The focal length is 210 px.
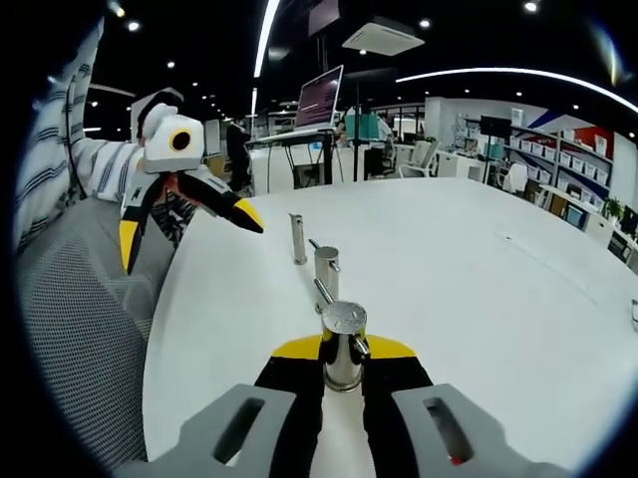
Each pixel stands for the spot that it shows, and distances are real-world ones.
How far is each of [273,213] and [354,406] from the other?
38.8 centimetres

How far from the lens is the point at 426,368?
0.132 metres

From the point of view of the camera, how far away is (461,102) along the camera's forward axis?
4071mm

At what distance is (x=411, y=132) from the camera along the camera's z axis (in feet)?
16.774

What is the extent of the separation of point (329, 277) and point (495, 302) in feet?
0.646

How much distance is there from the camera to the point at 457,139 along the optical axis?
179.87 inches

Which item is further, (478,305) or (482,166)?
(482,166)

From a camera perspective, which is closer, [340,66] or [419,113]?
[340,66]

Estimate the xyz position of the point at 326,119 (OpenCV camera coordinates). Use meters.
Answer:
(-0.020, -0.417, 0.618)

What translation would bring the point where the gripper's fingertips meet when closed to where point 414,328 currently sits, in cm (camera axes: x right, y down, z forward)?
(7.0, 1.5, 4.5)

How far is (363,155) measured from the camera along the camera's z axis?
6.962 ft

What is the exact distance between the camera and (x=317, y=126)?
66.9cm

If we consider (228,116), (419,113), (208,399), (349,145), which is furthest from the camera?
(419,113)

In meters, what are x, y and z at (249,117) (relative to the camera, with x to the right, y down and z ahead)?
(-2.108, -3.232, 4.379)

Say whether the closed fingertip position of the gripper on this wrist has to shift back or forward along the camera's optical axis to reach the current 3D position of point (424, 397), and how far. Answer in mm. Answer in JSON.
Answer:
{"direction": "back", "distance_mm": 77}

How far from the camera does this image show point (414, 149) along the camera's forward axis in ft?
10.538

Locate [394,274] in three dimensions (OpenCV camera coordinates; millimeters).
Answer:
(74, 37, 243)

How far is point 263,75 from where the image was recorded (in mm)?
3309

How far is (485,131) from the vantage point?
2.637 metres

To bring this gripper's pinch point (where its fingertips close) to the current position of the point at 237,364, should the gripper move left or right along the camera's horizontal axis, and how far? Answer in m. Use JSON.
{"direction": "left", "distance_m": 0.080}

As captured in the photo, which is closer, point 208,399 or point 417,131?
point 208,399

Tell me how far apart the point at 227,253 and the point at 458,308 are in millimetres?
313

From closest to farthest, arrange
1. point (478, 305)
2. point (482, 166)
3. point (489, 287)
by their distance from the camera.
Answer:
point (478, 305)
point (489, 287)
point (482, 166)

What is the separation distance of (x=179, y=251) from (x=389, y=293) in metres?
0.338

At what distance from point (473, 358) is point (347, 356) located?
131 millimetres

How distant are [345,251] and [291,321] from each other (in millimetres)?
136

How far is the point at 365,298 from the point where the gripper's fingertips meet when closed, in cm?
9.0
